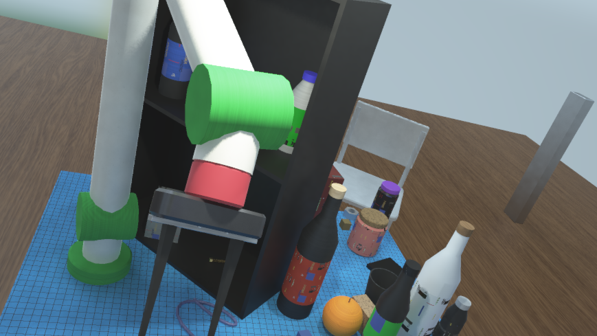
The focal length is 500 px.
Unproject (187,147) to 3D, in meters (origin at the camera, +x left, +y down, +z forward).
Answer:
(0.267, -0.049, 1.197)

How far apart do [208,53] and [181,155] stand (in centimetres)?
67.4

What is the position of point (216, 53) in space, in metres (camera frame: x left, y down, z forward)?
(0.093, -0.131, 0.568)

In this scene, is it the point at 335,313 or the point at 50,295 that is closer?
the point at 50,295

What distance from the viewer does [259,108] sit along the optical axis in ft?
1.772

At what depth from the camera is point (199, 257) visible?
1101 millimetres

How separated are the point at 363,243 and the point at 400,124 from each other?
1.582 meters

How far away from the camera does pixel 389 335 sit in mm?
945

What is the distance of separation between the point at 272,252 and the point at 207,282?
18.3 centimetres

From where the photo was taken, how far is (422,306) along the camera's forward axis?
1002 mm

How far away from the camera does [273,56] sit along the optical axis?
39.71 inches

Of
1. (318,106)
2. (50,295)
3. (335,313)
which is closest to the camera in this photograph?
(318,106)

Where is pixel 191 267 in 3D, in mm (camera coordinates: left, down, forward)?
(228, 212, 1063)

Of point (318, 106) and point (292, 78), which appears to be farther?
point (292, 78)

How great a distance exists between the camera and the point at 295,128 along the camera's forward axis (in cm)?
93.4

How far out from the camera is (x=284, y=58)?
996 millimetres

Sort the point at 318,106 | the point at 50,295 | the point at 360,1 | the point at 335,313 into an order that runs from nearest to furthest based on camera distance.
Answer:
1. the point at 360,1
2. the point at 318,106
3. the point at 50,295
4. the point at 335,313

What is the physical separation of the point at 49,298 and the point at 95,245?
0.117m

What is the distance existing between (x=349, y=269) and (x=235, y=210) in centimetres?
74.5

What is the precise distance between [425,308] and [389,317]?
0.113m

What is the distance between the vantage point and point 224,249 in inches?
45.40

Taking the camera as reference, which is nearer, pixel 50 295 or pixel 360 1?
pixel 360 1

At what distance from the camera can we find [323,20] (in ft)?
3.059
